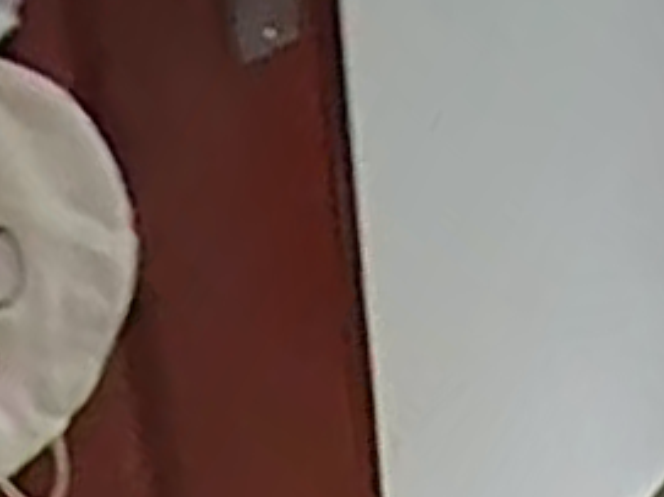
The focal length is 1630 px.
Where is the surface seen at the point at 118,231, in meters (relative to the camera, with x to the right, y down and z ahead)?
(-0.111, -0.009, 0.878)

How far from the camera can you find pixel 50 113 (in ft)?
2.700

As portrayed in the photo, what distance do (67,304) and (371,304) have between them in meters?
0.416

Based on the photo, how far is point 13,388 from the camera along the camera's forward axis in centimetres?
87.7

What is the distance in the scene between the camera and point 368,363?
1245mm

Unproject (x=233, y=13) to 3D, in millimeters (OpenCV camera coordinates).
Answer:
(-54, -131, 917)

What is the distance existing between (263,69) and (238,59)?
0.027 meters

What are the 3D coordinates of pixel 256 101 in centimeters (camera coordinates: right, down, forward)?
(-4.3, -8.5, 95.8)

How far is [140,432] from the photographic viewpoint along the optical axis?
3.264 feet

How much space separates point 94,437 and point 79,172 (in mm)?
191

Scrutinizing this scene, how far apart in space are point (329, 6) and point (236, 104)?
127 millimetres

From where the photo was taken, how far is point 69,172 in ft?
2.773

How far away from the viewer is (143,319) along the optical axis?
956 millimetres

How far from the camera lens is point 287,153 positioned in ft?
3.343

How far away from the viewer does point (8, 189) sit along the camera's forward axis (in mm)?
825

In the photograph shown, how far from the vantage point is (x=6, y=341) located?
86.3 centimetres
